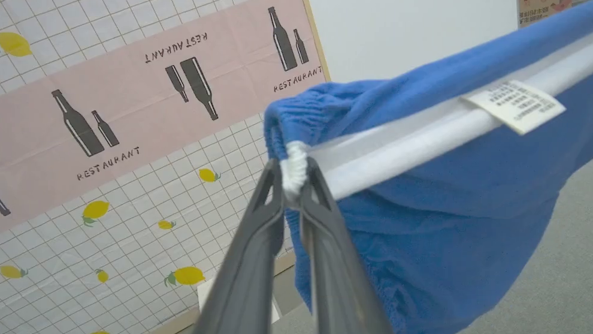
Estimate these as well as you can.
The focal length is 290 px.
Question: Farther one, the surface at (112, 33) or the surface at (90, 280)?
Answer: The surface at (90, 280)

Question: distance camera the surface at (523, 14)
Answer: 125.7 cm

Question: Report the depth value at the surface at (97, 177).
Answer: 76.1 cm

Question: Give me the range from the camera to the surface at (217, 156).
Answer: 88.0 cm

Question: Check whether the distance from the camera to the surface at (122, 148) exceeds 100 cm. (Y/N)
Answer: N

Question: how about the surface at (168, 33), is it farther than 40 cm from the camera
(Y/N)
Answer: Y

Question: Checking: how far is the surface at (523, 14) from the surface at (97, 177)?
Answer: 175.9 cm

